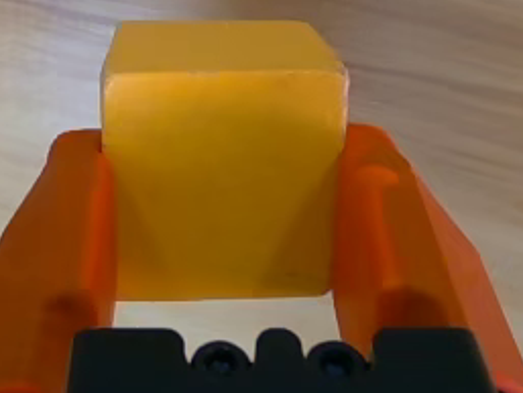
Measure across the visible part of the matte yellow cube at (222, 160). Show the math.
Actual span ≈ 3.7 cm
Endpoints: (110, 160), (336, 160)
Span in the image = 336 - 110 = 226 px
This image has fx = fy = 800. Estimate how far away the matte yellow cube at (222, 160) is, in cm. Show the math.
Depth = focal length × actual span / span in the image = 800 × 3.7 / 226 = 13.1 cm
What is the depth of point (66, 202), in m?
0.12
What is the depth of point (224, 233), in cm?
13.6
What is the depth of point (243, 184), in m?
0.13
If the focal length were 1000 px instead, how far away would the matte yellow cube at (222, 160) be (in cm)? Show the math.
Depth = focal length × actual span / span in the image = 1000 × 3.7 / 226 = 16.4 cm
